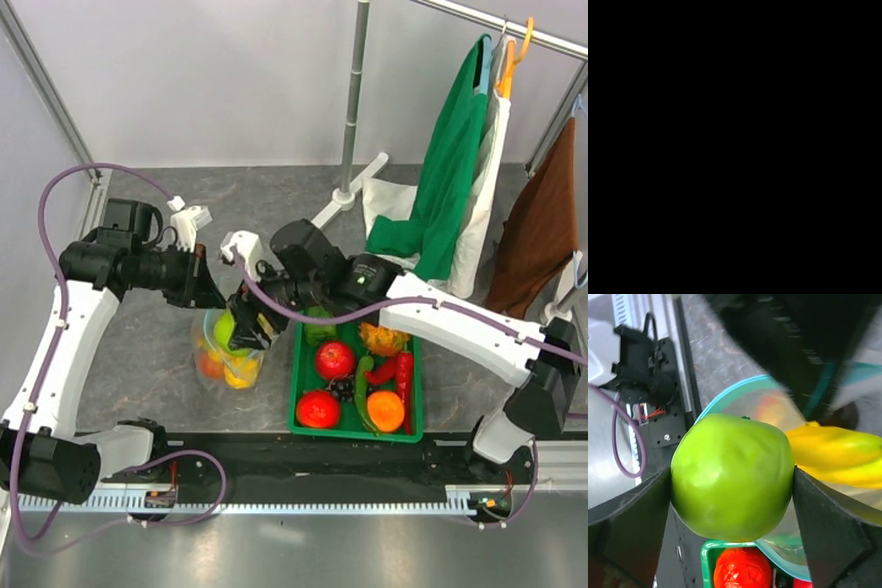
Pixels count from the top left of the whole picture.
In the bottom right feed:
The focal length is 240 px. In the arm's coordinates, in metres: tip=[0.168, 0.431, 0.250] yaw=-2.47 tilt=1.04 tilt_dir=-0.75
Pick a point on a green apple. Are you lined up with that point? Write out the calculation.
Green apple: pixel (731, 468)
Spot straight below the gripper: (731, 475)
Offset right in the picture: about 0.007 m
Offset up in the picture: about 0.002 m
Picture right, in the arm's axes = (cos(yaw), sin(yaw)) = (cos(-2.47), sin(-2.47)) = (-0.783, -0.622)
Picture up, in the arm's axes = (-sin(yaw), cos(yaw)) = (0.622, -0.783)
Move = offset right * picture right + offset up * picture up = 0.007 * (-0.783, -0.622) + 0.002 * (0.622, -0.783) = (-0.004, -0.006) m
Target = tip + move = (0.168, 0.431) + (-0.004, -0.006) = (0.164, 0.425) m
Distance to move = sqrt((-0.004)^2 + (-0.006)^2) = 0.007 m
Lined up (within 0.02 m)? 0.007 < 0.02, so yes
